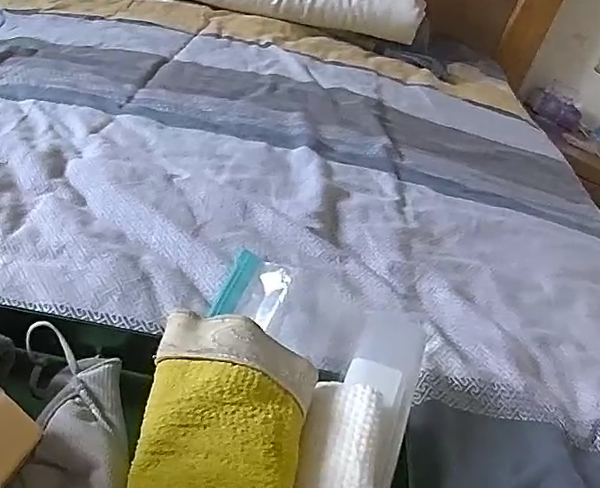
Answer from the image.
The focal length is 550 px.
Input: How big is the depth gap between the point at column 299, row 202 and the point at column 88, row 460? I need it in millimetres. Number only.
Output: 270
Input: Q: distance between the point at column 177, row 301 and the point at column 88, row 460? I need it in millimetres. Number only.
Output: 146
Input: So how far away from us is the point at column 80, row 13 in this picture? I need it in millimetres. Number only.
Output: 950
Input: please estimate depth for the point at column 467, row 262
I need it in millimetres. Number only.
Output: 487
